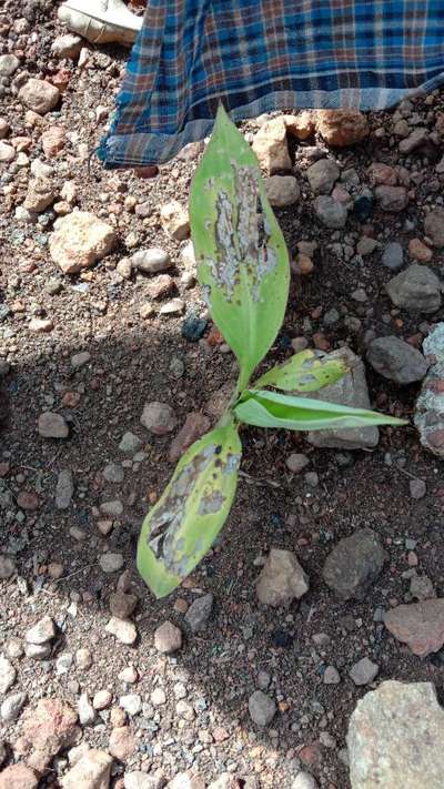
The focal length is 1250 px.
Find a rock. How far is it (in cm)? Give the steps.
Location: (350, 397)
Endpoints: (344, 448), (349, 349)
Apparent span = √((349 - 344)² + (448 - 349)²) = 99 px
Actual span ≈ 6.8 cm
Depth = focal length · actual span / apparent span = 1250 · 6.8 / 99 = 85.9 cm
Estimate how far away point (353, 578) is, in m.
0.82
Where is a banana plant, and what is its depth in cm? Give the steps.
Location: (250, 336)
Endpoints: (180, 583), (223, 110)
Apparent span = √((223 - 180)² + (583 - 110)²) = 475 px
Actual span ≈ 29.9 cm
Depth = focal length · actual span / apparent span = 1250 · 29.9 / 475 = 78.7 cm
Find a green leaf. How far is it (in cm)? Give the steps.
Location: (239, 246)
Endpoints: (219, 109), (245, 384)
Apparent span = √((245 - 219)² + (384 - 109)²) = 276 px
Actual span ≈ 17.7 cm
Depth = focal length · actual span / apparent span = 1250 · 17.7 / 276 = 80.2 cm
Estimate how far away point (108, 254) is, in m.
0.94
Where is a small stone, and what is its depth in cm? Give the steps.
Location: (354, 565)
Endpoints: (336, 596), (374, 532)
Apparent span = √((374 - 336)² + (596 - 532)²) = 74 px
Actual span ≈ 4.9 cm
Depth = focal length · actual span / apparent span = 1250 · 4.9 / 74 = 82.8 cm
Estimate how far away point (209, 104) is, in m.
0.86
